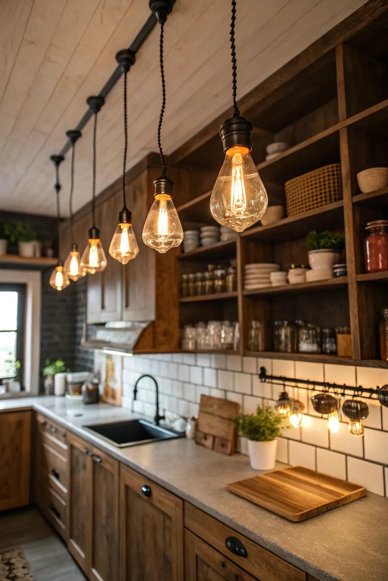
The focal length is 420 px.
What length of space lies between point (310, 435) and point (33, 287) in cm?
344

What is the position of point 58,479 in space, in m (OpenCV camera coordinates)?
(-1.05, 1.47, 3.25)

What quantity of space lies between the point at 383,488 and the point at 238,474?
0.64 m

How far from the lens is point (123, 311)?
9.86 feet

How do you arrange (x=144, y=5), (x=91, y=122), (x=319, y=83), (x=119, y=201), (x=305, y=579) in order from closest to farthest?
1. (x=305, y=579)
2. (x=144, y=5)
3. (x=319, y=83)
4. (x=91, y=122)
5. (x=119, y=201)

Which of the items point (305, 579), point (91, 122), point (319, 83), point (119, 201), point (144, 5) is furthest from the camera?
point (119, 201)

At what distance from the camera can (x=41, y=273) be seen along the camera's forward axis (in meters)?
4.56

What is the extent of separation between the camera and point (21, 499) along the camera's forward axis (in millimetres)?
3682

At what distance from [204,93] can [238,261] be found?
0.85m

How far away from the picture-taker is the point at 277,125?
7.24ft

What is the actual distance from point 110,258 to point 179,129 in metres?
1.23

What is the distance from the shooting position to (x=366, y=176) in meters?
1.51

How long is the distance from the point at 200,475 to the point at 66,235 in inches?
120

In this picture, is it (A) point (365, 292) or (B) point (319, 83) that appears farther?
(B) point (319, 83)

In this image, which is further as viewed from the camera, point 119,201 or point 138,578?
point 119,201

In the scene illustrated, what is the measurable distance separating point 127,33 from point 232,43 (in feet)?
2.62

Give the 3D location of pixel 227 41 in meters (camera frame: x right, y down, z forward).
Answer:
(0.14, -0.99, 1.67)

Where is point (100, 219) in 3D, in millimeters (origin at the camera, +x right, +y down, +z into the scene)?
(-766, -580, 3412)

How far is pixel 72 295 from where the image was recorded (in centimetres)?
480

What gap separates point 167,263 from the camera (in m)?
2.70

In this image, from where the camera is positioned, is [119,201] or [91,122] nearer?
[91,122]

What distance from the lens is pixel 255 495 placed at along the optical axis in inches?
66.2

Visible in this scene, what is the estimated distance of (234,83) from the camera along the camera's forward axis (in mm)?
1028
